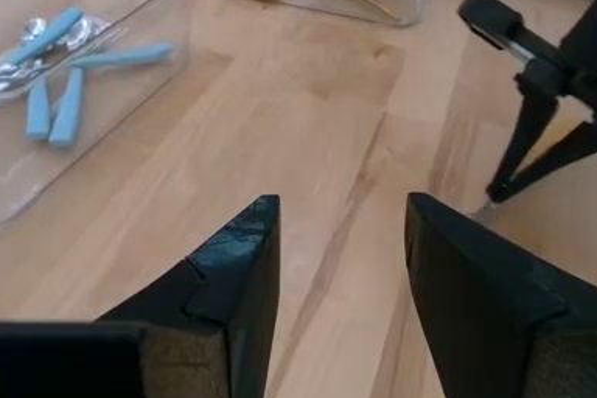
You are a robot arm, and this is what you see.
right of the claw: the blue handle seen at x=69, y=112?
Nope.
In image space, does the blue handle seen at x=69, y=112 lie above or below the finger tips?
Above.
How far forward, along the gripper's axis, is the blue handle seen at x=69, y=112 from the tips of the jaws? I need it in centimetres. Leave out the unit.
26.1
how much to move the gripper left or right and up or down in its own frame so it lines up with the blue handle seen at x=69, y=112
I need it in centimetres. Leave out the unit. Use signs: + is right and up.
(-17.6, -6.0)
